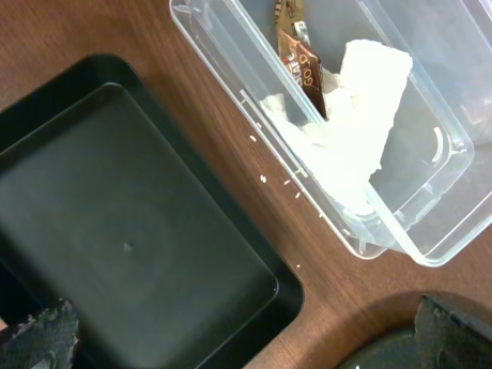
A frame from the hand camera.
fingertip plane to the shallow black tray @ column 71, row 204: 7.6 in.
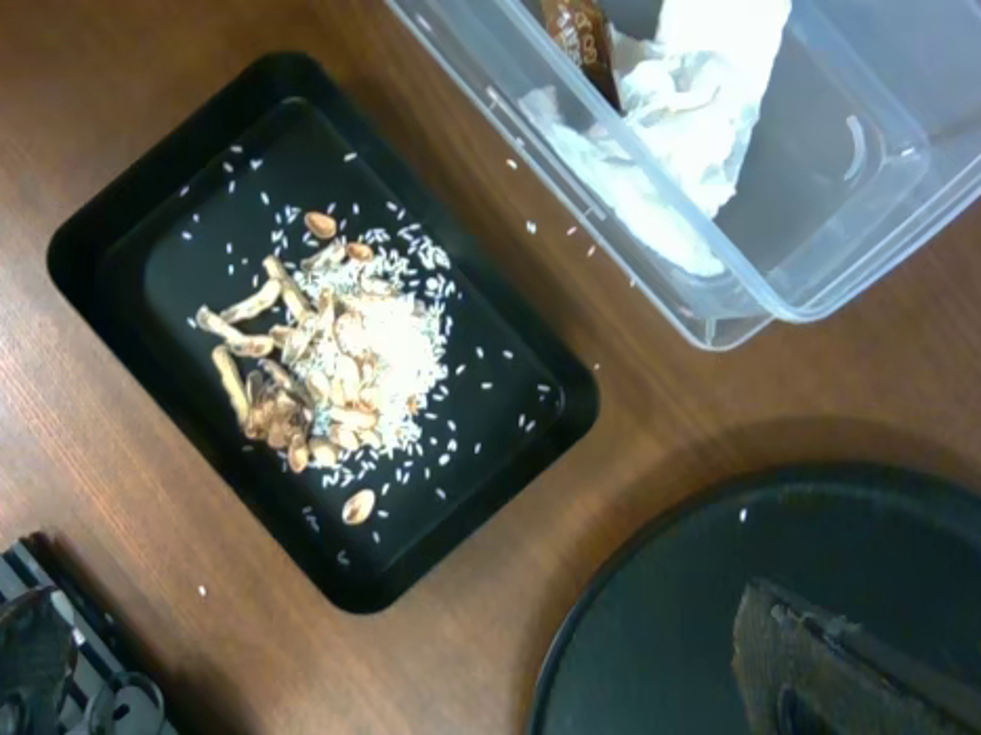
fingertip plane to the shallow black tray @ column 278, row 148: 14.0 in.
